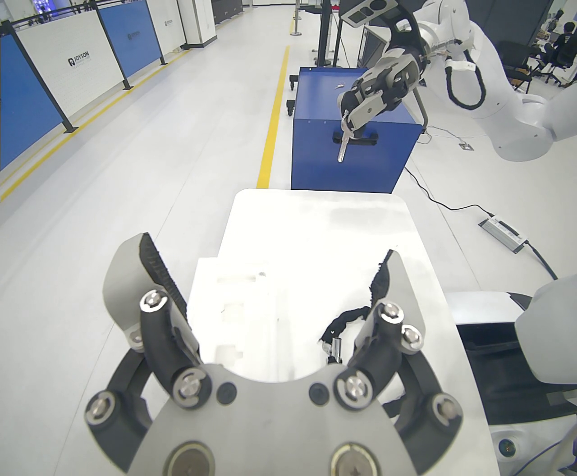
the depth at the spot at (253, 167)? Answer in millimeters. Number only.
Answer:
1906
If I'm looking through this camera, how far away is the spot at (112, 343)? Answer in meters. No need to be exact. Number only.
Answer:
1.04
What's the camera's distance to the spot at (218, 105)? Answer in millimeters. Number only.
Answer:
2748
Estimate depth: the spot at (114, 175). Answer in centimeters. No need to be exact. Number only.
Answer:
190
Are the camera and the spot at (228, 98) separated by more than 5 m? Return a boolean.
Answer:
False
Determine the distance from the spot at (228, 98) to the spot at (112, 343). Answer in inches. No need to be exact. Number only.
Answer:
121
